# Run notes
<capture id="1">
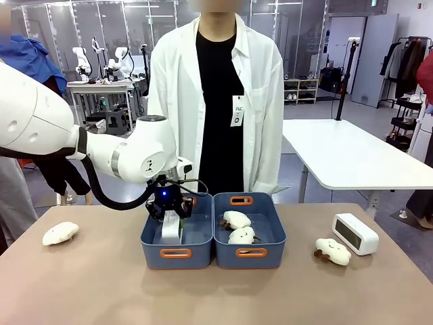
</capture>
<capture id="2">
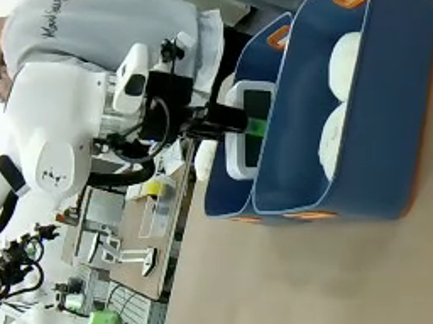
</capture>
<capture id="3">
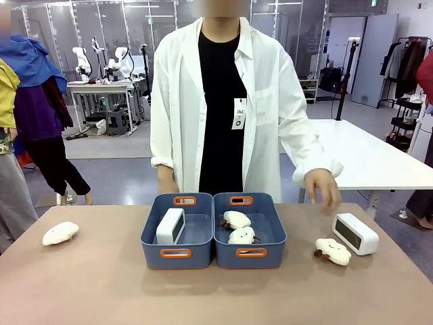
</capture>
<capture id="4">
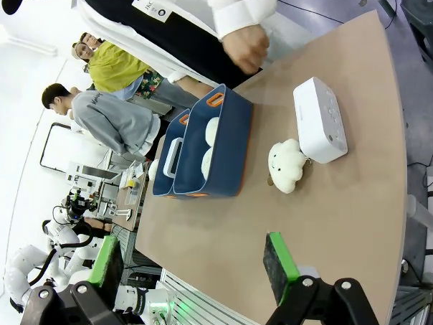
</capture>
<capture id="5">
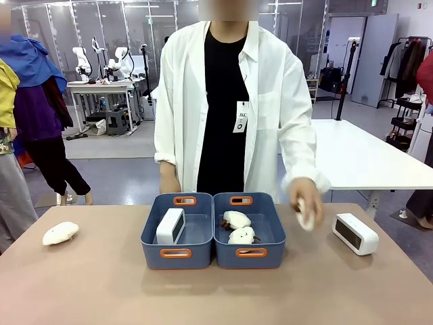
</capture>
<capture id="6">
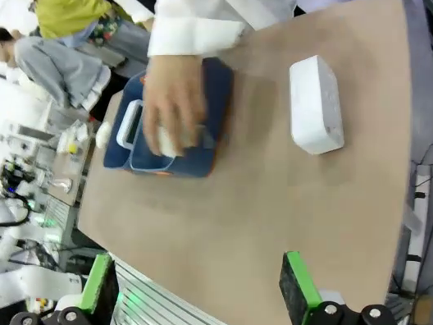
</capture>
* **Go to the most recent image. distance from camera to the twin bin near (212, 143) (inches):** 23
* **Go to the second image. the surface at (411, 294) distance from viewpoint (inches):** 21
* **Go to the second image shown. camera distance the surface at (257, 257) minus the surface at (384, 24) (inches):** 13
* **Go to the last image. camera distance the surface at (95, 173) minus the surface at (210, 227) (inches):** 23
